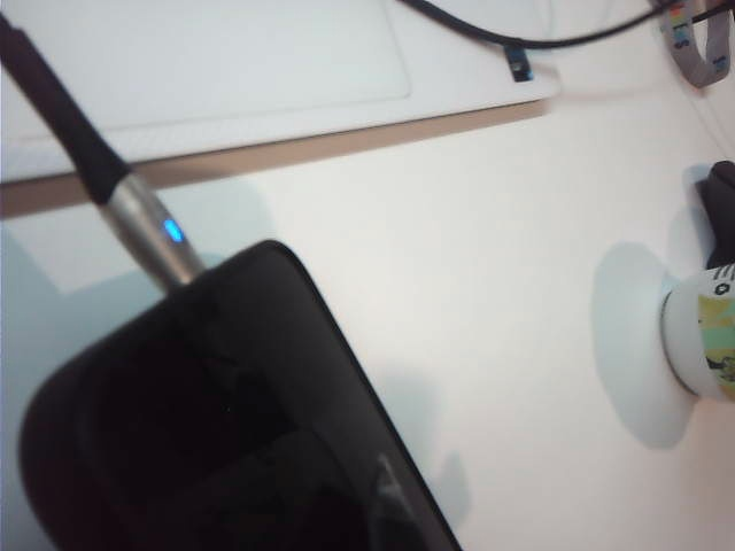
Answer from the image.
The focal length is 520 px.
Input: What is the depth value of the point at x=126, y=385? Report lengths in mm.
Output: 84
Input: Estimate the true distance between the point at x=179, y=401 and the point at x=699, y=441. Report lengths in mm.
Output: 264
Input: What depth does the camera see the point at x=179, y=401 at? Report lengths in mm.
Output: 89
Input: Guess how far the point at x=656, y=41 is from the lens. Report lengths in mm.
Output: 317
Input: What's the as-the-crow-flies distance from the point at x=656, y=41 to the point at x=404, y=370? Report lengths in mm.
Output: 285
Input: Between the point at x=404, y=370 and the point at x=699, y=441, which is at greater depth?
Output: point at x=699, y=441
